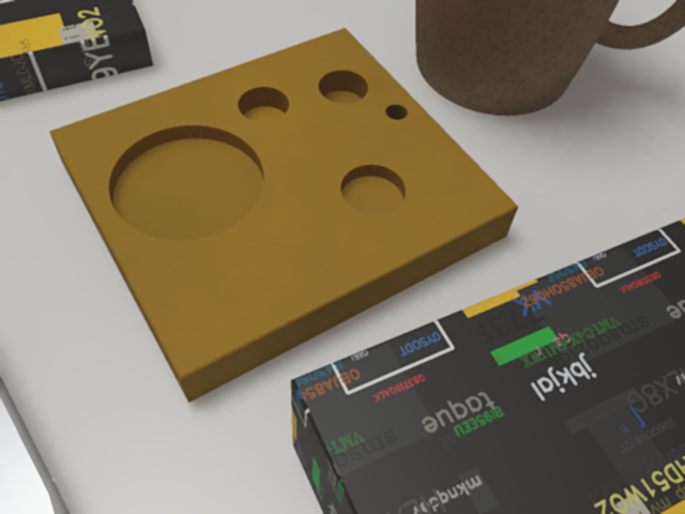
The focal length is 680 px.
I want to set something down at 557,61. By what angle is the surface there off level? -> approximately 84 degrees
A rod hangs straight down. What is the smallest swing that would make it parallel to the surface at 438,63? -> approximately 8 degrees
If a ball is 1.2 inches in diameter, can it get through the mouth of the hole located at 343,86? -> no
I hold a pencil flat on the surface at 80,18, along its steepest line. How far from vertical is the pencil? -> approximately 90 degrees
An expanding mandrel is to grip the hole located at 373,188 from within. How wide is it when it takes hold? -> approximately 0.9 inches
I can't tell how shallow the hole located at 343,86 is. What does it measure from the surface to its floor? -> approximately 0.4 inches
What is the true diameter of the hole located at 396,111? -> approximately 0.3 inches
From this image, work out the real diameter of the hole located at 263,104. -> approximately 0.8 inches
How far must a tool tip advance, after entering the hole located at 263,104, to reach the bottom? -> approximately 0.4 inches
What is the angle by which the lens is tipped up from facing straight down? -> approximately 35 degrees
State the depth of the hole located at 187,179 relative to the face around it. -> approximately 0.3 inches
